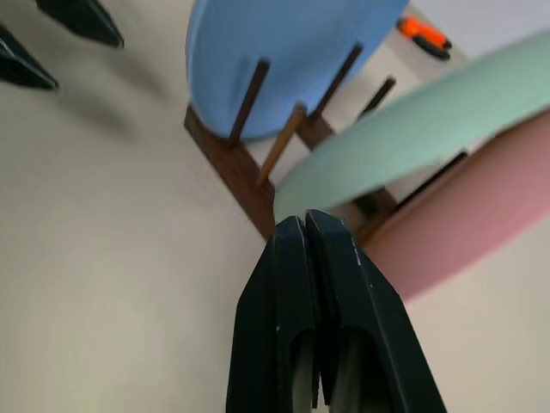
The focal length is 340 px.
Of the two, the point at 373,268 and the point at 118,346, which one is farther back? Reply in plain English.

Between the point at 373,268 and the point at 118,346, the object deeper in the scene is the point at 118,346.

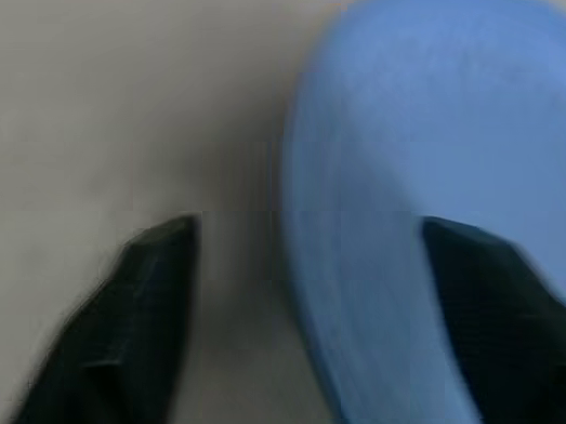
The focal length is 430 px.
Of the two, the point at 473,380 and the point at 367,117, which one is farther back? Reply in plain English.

Between the point at 473,380 and the point at 367,117, the object deeper in the scene is the point at 367,117.

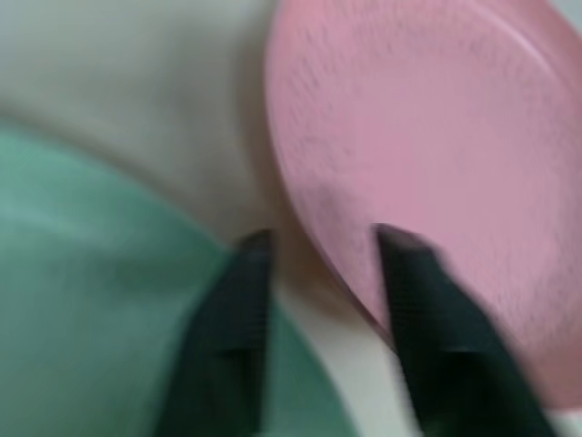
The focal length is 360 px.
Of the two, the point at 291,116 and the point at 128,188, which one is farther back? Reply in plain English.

Between the point at 291,116 and the point at 128,188, the object deeper in the scene is the point at 291,116.

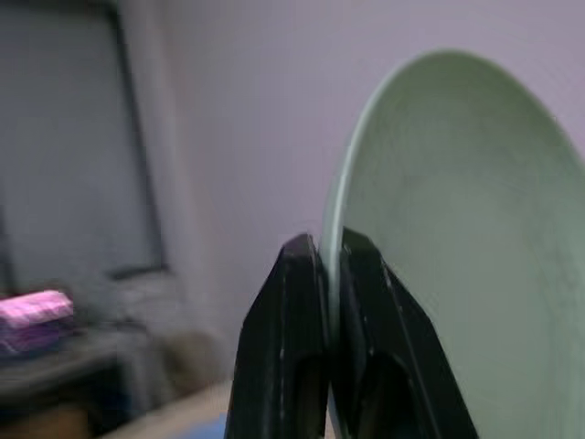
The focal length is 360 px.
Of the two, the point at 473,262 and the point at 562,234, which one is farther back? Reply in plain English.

Between the point at 473,262 and the point at 562,234, the object deeper in the scene is the point at 562,234.

